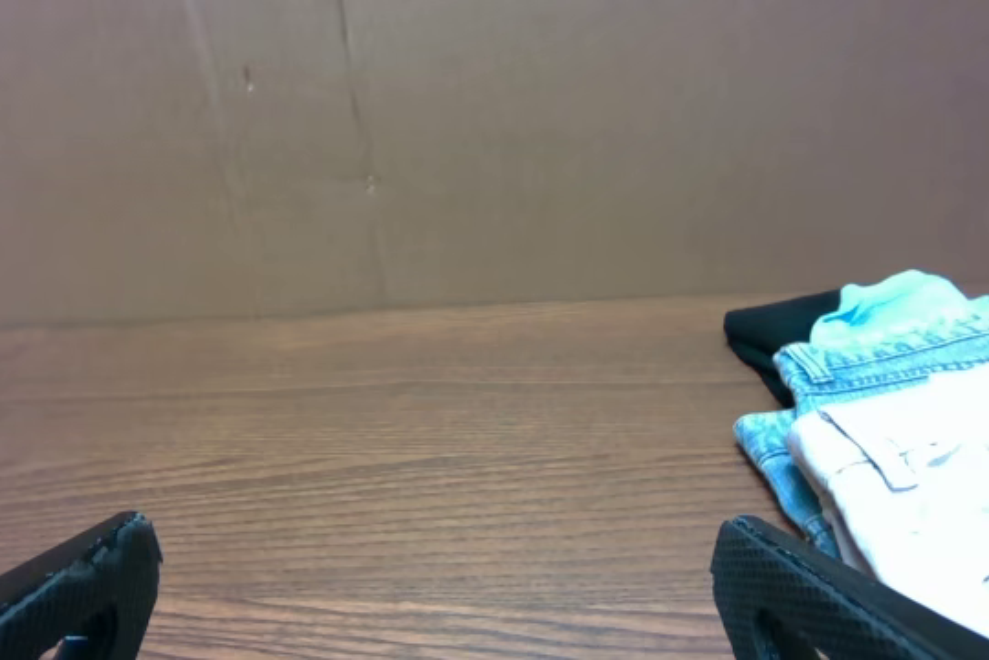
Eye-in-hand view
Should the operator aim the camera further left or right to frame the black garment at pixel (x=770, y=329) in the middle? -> right
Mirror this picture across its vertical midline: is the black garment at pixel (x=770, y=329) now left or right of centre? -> left
